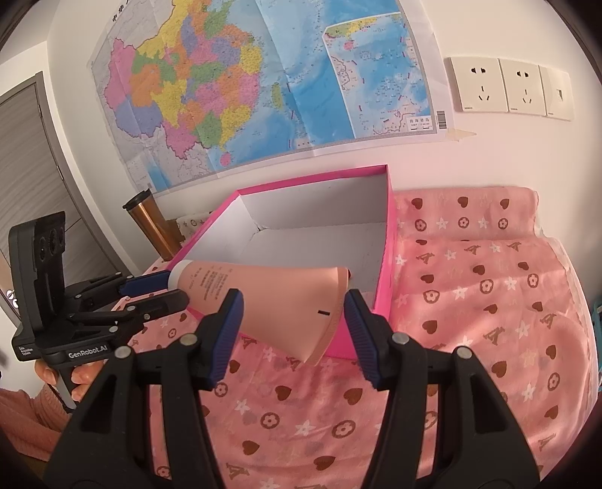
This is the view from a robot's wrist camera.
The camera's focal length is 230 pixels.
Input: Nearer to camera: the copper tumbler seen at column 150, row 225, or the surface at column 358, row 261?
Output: the surface at column 358, row 261
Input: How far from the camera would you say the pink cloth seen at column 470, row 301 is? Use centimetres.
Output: roughly 20.5 centimetres
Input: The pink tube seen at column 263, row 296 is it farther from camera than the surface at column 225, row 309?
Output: yes
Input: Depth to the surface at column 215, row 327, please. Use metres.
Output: roughly 0.082 metres
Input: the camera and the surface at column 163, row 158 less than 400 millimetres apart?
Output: no
